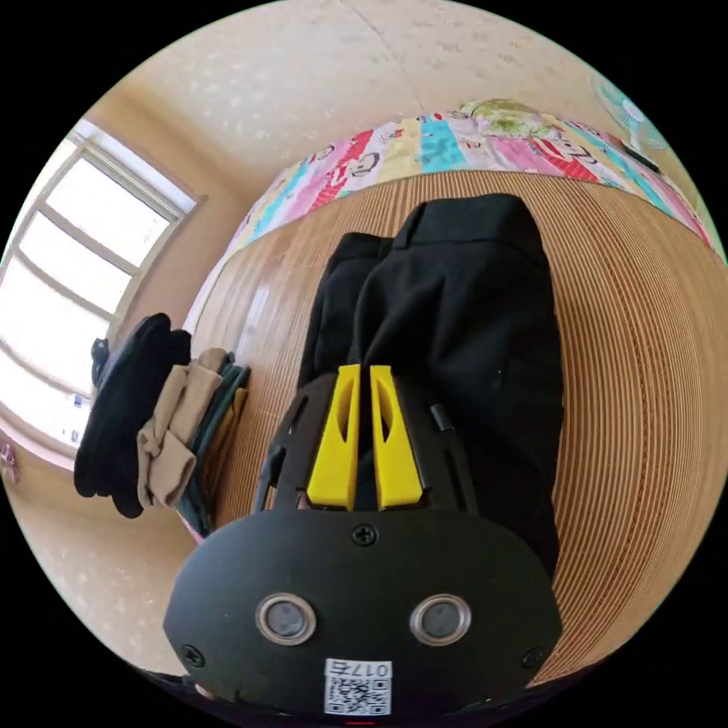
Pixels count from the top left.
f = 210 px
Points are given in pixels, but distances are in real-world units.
how far is it point (268, 302) to point (202, 212)
Tell me briefly. It's about 50.8 in.
In this picture, how far from the camera is point (219, 293)? Tell me briefly. 22.7 in or so.
Compute the depth of point (236, 211) in camera coordinates. Tell me briefly. Approximately 41.9 in.
Work out how far point (232, 217) is from the camera's viewpoint. Tell me briefly. 41.7 in or so.
Which is farther away in this picture, point (202, 212) or point (241, 274)? Tell me briefly. Point (202, 212).
depth from camera for point (268, 302)
Tell me briefly. About 15.6 in from the camera.
What depth does the camera see point (240, 363) at? Tell me briefly. Depth: 15.0 in.
How far apart are point (236, 211) and point (240, 363) in real space, point to point? Tell me briefly. approx 55.9 in
